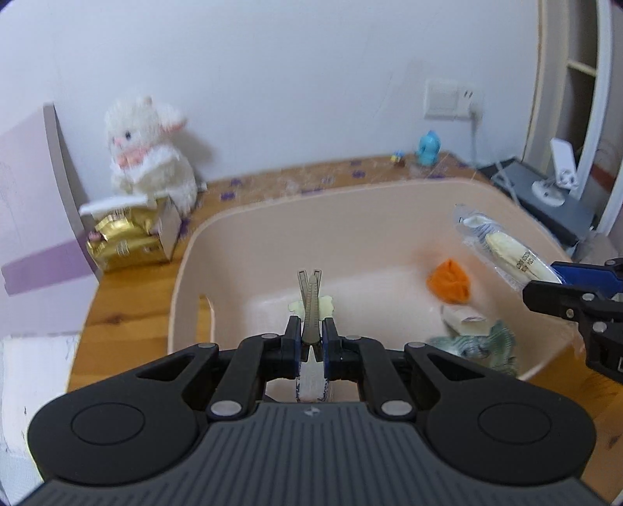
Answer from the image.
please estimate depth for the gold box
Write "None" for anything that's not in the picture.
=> 0.360 m.
